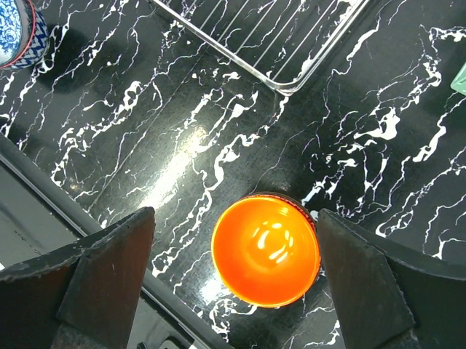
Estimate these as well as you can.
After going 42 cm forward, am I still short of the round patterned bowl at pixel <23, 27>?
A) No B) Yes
A
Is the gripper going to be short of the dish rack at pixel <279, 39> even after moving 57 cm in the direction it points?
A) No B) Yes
A
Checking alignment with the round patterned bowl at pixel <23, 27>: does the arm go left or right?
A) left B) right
A
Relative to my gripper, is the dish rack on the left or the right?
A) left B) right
B
